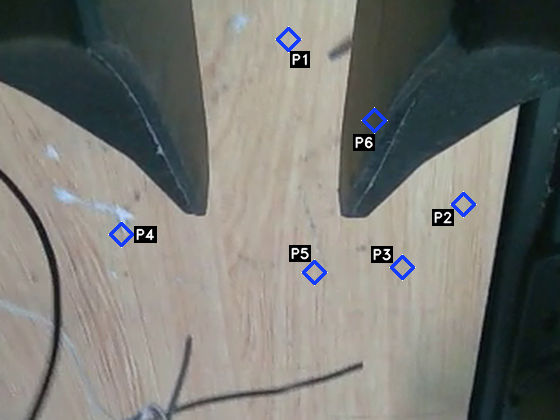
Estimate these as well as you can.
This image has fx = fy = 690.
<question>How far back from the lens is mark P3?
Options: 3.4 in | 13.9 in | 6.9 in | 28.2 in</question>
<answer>13.9 in</answer>
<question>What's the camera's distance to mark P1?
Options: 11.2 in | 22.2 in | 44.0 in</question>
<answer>11.2 in</answer>
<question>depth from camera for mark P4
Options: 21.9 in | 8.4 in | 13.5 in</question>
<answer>13.5 in</answer>
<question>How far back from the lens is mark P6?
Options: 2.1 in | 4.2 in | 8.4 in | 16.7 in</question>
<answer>4.2 in</answer>
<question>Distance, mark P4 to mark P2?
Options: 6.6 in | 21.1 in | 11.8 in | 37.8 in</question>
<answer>6.6 in</answer>
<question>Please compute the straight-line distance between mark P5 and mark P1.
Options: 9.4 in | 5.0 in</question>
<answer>5.0 in</answer>
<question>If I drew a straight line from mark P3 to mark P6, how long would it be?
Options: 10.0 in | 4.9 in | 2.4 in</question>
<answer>10.0 in</answer>
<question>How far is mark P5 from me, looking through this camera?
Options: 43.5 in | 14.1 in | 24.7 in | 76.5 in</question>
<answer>14.1 in</answer>
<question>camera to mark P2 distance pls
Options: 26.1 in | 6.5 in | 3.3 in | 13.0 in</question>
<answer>13.0 in</answer>
